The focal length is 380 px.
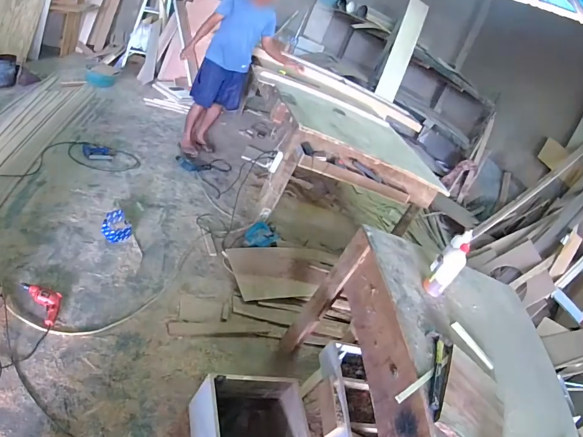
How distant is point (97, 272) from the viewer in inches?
66.93

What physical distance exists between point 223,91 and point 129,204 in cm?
125.4

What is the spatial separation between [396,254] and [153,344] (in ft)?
3.647

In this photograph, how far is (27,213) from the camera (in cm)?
177.2

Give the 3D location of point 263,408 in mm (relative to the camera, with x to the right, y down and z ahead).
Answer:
(-88, 803, 1484)

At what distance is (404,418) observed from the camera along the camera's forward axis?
0.996 meters

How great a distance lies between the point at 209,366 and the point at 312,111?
1659mm

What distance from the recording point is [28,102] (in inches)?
120.44

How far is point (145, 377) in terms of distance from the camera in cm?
140.1

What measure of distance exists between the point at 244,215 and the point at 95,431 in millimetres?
1761

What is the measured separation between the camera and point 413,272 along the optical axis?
1425mm

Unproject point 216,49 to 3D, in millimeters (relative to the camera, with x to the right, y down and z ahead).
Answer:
(-505, -1338, 2742)

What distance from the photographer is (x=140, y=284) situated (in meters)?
1.771

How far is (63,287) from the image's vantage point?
1.544m

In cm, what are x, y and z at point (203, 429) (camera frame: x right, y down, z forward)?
(-27.9, 73.0, 115.3)

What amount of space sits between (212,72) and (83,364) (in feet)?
7.711

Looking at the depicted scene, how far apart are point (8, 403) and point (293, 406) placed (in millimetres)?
1127

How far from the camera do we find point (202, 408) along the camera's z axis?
1.214m
